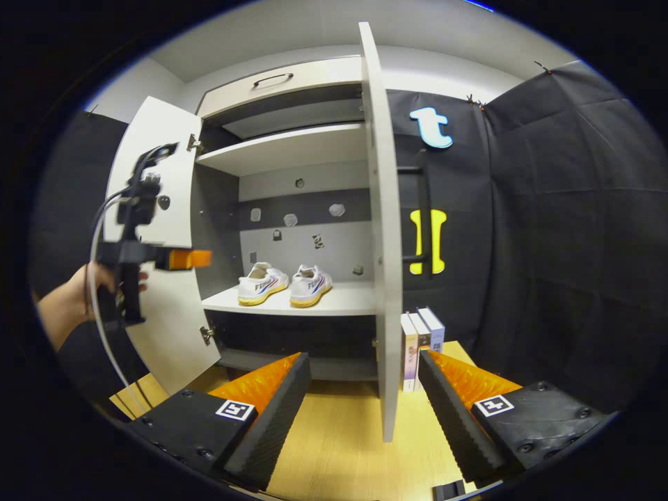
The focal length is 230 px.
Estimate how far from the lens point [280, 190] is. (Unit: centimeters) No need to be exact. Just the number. 73
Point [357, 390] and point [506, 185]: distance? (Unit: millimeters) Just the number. 1049
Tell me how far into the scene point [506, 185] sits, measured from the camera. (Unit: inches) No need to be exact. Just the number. 27
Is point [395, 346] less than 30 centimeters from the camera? yes
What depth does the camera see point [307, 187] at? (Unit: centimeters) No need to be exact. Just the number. 72
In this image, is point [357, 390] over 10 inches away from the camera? yes
